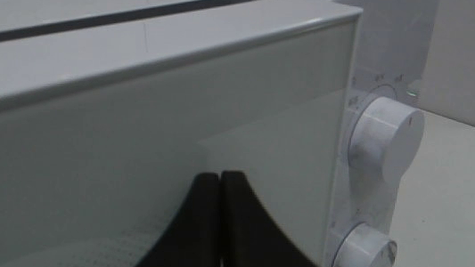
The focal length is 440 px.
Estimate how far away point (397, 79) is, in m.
0.22
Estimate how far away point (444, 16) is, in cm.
60.9
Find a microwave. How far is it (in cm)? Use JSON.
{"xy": [125, 75], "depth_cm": 9.7}
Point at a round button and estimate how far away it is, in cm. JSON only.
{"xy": [388, 130], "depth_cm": 19.8}
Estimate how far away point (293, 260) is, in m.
0.08
